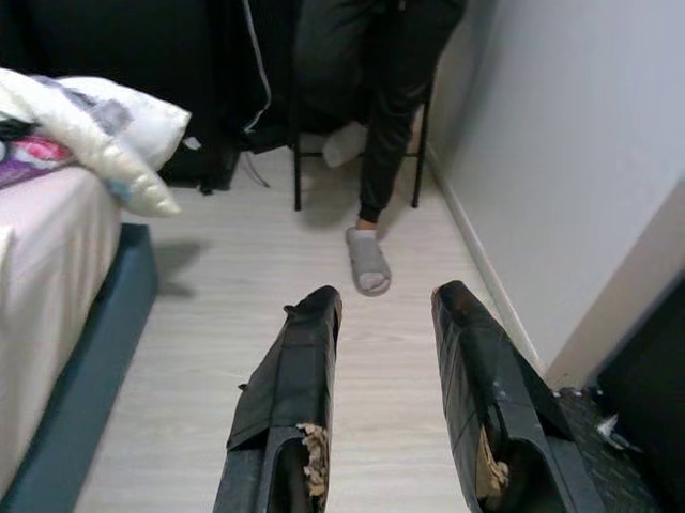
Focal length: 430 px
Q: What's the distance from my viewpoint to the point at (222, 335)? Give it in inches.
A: Depth: 39.5 in.
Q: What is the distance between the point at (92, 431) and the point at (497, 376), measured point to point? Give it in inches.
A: approx 34.9 in
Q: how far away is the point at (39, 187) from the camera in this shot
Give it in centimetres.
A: Estimated at 68.1 cm.
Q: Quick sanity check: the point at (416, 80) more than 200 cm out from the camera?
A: no
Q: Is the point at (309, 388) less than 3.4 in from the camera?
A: yes
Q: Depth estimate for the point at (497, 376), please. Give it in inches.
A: Maybe 2.7 in.
